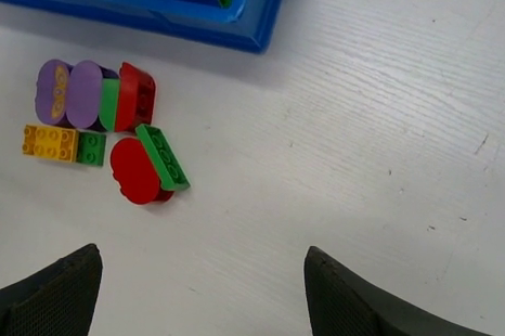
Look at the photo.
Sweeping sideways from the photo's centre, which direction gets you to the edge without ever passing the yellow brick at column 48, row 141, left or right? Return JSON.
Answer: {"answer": "right"}
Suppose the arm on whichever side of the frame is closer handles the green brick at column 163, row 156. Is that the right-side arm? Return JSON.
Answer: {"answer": "no"}
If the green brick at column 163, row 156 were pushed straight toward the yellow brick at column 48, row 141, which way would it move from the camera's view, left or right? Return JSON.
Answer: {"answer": "left"}
